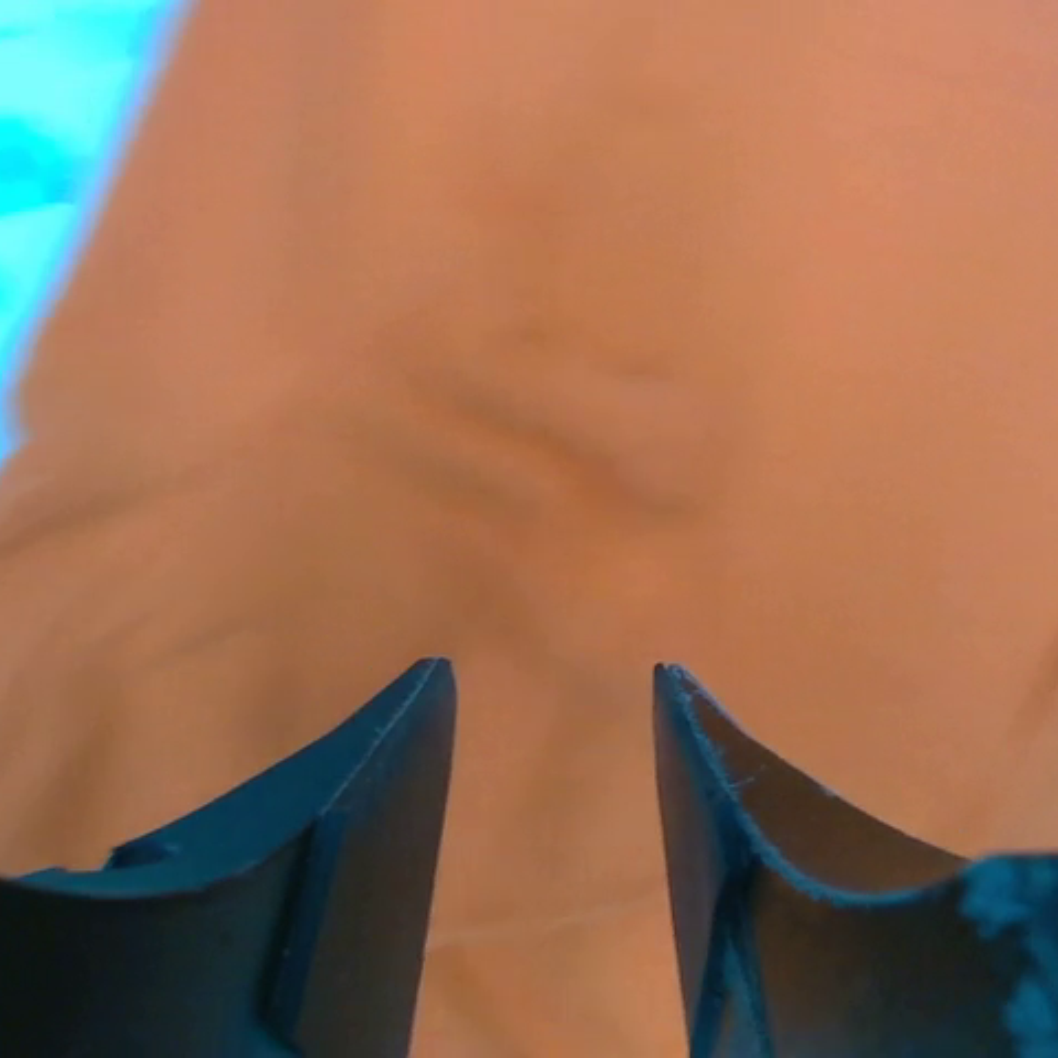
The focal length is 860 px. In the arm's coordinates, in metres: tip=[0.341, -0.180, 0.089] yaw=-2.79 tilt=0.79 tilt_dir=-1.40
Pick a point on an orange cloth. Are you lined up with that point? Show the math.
Orange cloth: pixel (801, 351)
Going straight down, the gripper lands at: (507, 605)
Gap right in the picture ~ 0.083 m
Gap up in the picture ~ 0.070 m
Picture right, in the arm's axes = (cos(yaw), sin(yaw)) = (cos(-2.79), sin(-2.79)) = (-0.939, -0.344)
Picture up, in the arm's axes = (-sin(yaw), cos(yaw)) = (0.344, -0.939)
Move = gap right * picture right + gap up * picture up = 0.083 * (-0.939, -0.344) + 0.070 * (0.344, -0.939) = (-0.054, -0.094) m
New position = tip + move = (0.341, -0.180) + (-0.054, -0.094) = (0.287, -0.274) m
Length of the move = sqrt((-0.054)**2 + (-0.094)**2) = 0.108 m
Lined up (within 0.02 m)? 0.108 >= 0.02, so no
